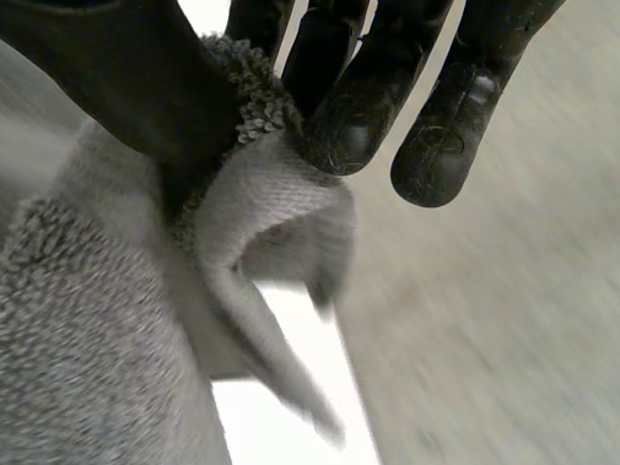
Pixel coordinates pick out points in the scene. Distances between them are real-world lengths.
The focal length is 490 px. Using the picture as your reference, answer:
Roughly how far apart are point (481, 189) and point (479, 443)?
31.1 cm

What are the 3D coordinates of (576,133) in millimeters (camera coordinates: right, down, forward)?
(326, -122, 606)

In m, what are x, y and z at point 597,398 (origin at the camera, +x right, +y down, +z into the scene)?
(0.317, 0.183, 0.564)

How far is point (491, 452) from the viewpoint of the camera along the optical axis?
59.7 cm

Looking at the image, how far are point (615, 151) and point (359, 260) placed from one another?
33.8 centimetres

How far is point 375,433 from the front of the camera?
25.52 inches

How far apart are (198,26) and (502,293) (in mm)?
540

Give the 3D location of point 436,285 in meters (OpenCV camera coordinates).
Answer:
(0.163, 0.068, 0.646)

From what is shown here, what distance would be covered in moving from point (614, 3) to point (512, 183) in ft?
0.836

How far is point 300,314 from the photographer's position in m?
0.597

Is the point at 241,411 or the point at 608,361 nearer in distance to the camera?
the point at 241,411

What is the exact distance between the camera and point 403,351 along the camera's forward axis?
65.0cm

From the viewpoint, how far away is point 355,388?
65.8cm

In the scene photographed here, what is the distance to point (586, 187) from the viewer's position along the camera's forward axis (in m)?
0.595

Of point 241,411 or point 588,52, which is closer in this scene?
point 241,411

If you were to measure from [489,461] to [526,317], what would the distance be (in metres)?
0.176

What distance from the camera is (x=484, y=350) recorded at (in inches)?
24.18

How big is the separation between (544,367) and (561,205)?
193 millimetres

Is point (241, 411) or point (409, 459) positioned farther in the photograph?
point (409, 459)

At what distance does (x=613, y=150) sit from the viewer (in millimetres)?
589

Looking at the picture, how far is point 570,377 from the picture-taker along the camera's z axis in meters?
0.576
